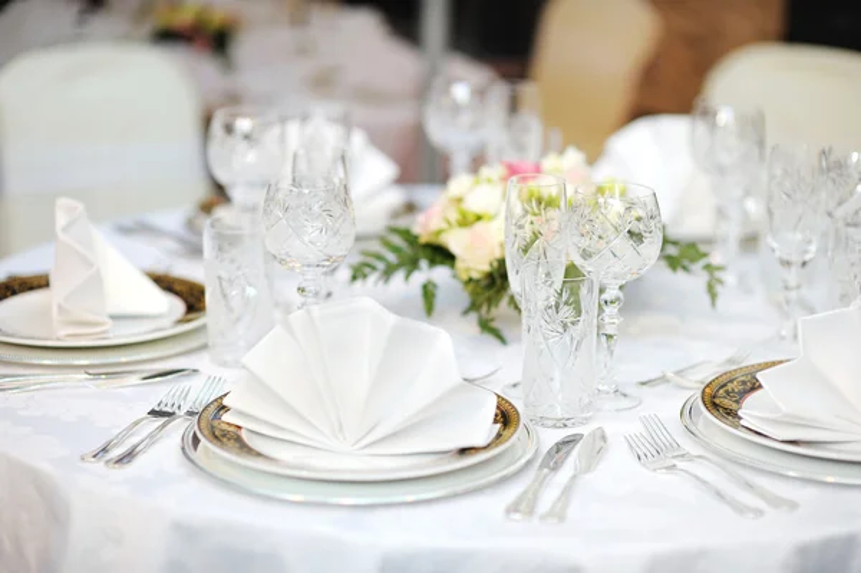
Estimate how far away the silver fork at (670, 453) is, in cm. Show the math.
Edges: (640, 415), (792, 509)
Real span ~ 15.6 cm
Apparent span = sqrt((792 - 640)**2 + (509 - 415)**2) = 179 px
Focal length ~ 1780 px
Depth = focal length * real span / apparent span = 1780 * 15.6 / 179 = 155.1 cm
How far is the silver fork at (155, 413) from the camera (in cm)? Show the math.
Edges: (88, 462), (190, 386)
Real span ~ 11.7 cm
Apparent span = sqrt((190 - 88)**2 + (462 - 386)**2) = 127 px
Depth = focal length * real span / apparent span = 1780 * 11.7 / 127 = 164.0 cm
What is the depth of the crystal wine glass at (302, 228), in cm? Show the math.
Edges: (295, 149), (321, 302)
Real span ~ 14.8 cm
Apparent span = sqrt((321 - 295)**2 + (302 - 149)**2) = 155 px
Depth = focal length * real span / apparent span = 1780 * 14.8 / 155 = 170.0 cm
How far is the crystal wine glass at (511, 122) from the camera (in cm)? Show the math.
Edges: (515, 81), (515, 161)
Real span ~ 11.2 cm
Apparent span = 161 - 81 = 80 px
Depth = focal length * real span / apparent span = 1780 * 11.2 / 80 = 249.2 cm
